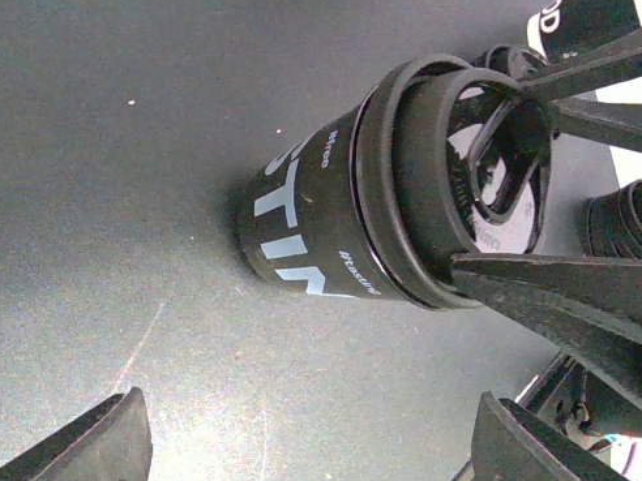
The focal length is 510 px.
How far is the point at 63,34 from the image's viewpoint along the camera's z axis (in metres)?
0.20

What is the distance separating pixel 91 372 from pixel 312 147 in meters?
0.12

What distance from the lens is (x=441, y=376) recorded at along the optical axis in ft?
1.10

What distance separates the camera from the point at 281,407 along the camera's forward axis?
0.806ft

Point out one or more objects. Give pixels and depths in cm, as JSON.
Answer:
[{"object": "takeout coffee cup", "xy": [308, 224], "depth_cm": 18.5}]

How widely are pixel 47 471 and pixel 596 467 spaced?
6.9cm

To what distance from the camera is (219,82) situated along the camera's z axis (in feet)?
0.81

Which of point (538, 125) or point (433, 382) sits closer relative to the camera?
point (538, 125)

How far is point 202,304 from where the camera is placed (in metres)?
0.23

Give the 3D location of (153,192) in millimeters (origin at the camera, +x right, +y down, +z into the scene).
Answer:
(-71, -20, 216)

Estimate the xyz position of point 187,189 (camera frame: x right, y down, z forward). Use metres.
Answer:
(-0.060, -0.023, 0.227)

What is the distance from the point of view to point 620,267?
0.399 ft

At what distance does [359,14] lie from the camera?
0.33m

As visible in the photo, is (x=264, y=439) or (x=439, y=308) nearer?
(x=439, y=308)

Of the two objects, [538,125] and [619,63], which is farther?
[538,125]

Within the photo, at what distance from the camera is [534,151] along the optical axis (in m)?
0.19

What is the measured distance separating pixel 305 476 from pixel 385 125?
180 mm

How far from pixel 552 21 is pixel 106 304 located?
465mm
